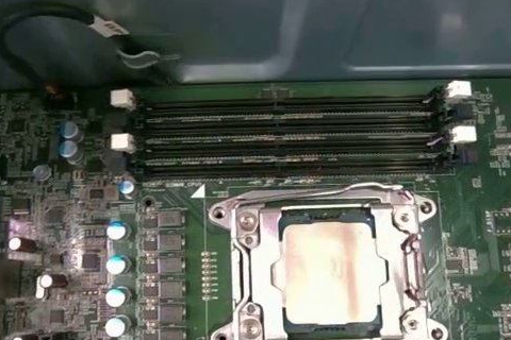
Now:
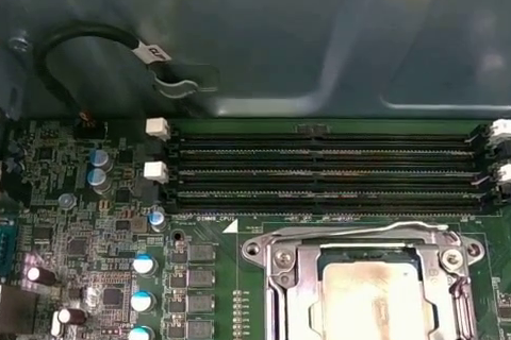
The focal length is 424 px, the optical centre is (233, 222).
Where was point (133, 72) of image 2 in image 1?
[95, 44]
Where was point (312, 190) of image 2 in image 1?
[275, 155]
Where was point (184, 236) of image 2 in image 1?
[155, 202]
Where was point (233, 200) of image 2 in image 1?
[199, 167]
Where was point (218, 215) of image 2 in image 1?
[186, 181]
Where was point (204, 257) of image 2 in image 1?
[173, 222]
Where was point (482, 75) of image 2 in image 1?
[437, 38]
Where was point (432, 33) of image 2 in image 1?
[382, 1]
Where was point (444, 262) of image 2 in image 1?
[397, 221]
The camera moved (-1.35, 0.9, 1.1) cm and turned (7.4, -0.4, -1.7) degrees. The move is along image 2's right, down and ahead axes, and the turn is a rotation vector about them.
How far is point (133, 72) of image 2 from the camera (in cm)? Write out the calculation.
Same point in image 1: (95, 44)
Lens distortion: small
Corrected for the turn = (95, 44) rotated by (-7.4, 0.4, 1.7) degrees = (109, 102)
Shift in y = 102 − 72 = 30 px
Pixels from centre = 102 − 222 = -120 px
Depth = (focal length × move down − pixels from centre × move ahead) ÷ shift = (424 × 0.9 − (-120) × 1.1) ÷ 30 = (381.6 − (-132)) ÷ 30 = 513.6 ÷ 30 = 17.1 cm
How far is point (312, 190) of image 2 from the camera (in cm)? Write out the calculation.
Same point in image 1: (275, 155)
Lens distortion: small
Corrected for the turn = (275, 155) rotated by (-7.4, 0.4, 1.7) degrees = (279, 212)
Shift in x = 279 − 312 = -33 px
Pixels from centre = 279 − 233 = 46 px
Depth = (focal length × move right − pixels from centre × move ahead) ÷ shift = (424 × (-1.35) − 46 × 1.1) ÷ (-33) = (-572.4 − 50.6) ÷ (-33) = -623 ÷ (-33) = 18.9 cm
